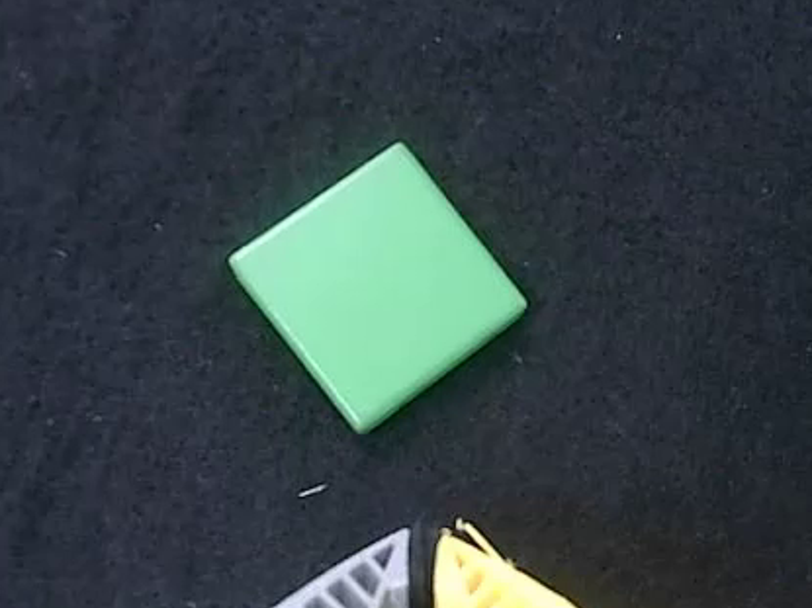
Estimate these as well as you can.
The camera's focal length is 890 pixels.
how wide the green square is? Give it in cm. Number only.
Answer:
3.6
